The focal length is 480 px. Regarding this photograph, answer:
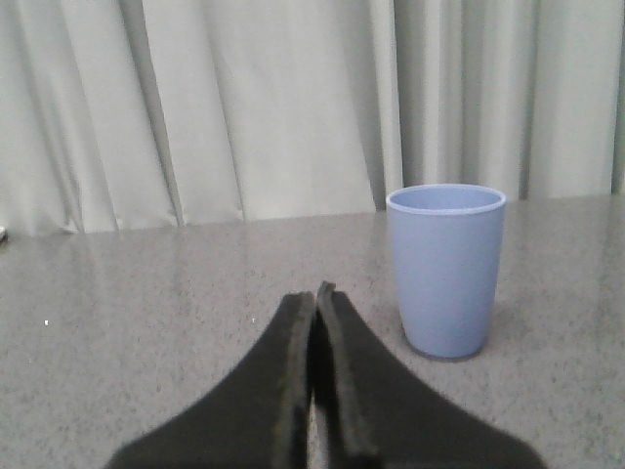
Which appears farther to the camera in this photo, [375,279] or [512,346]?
[375,279]

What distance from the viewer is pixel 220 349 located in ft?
1.183

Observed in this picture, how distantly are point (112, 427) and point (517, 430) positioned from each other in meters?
0.229

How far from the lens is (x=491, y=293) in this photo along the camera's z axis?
1.051 feet

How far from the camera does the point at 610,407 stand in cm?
27.0

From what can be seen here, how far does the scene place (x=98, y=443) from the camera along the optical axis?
271 millimetres

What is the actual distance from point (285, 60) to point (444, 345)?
456mm

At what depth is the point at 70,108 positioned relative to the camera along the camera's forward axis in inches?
25.71

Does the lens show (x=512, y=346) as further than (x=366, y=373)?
Yes

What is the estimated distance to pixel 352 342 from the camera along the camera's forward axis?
0.302 ft

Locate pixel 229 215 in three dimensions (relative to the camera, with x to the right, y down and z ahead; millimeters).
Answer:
(-123, 4, 704)

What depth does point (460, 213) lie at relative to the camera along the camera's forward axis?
0.287 metres

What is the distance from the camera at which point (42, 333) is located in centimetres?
40.5

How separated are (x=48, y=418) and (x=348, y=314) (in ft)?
0.900

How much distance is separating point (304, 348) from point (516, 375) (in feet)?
0.867

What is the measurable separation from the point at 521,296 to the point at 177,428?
0.401 metres

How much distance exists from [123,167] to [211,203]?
130 millimetres

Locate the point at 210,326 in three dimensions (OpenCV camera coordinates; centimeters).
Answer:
(-8.5, 9.4, 39.6)

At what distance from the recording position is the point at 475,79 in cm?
69.6

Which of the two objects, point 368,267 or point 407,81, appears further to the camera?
point 407,81

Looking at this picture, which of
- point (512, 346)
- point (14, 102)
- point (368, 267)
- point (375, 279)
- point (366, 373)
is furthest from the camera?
point (14, 102)

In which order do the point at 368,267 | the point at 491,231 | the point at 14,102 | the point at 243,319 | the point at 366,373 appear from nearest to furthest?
the point at 366,373 < the point at 491,231 < the point at 243,319 < the point at 368,267 < the point at 14,102

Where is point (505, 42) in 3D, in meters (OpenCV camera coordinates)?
(0.262, -0.232, 0.658)
